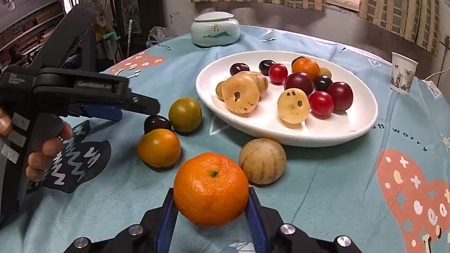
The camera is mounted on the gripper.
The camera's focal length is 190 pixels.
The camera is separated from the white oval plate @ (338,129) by 19.2 cm.
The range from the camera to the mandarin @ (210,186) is 10.1 cm.
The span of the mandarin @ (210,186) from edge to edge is 4.3 cm.
